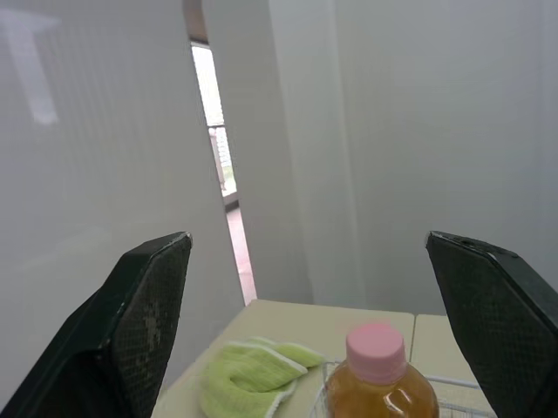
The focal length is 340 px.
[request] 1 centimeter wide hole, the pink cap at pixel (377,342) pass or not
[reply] No
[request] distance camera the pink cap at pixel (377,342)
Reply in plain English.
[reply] The range from the camera to the pink cap at pixel (377,342) is 7.0 inches.
